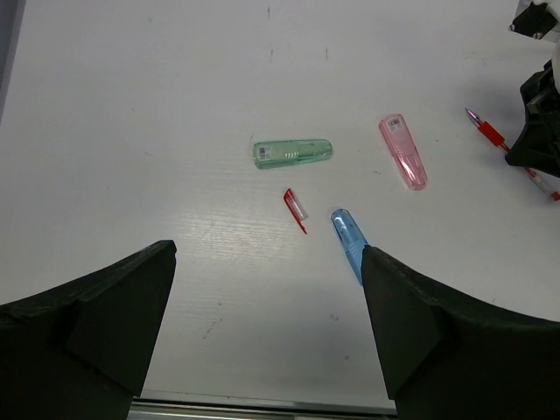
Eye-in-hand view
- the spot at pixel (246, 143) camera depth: 37.9 cm.
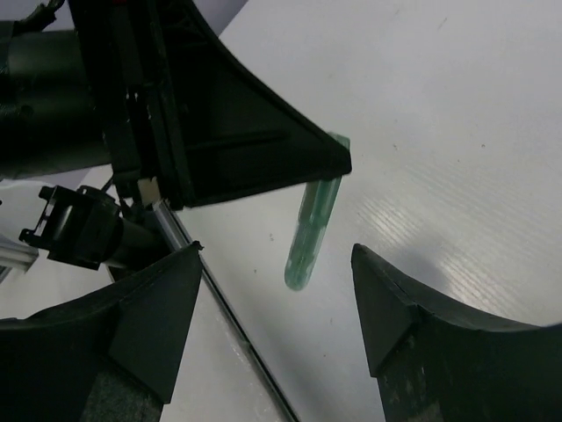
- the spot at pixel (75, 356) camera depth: 6.3 cm.
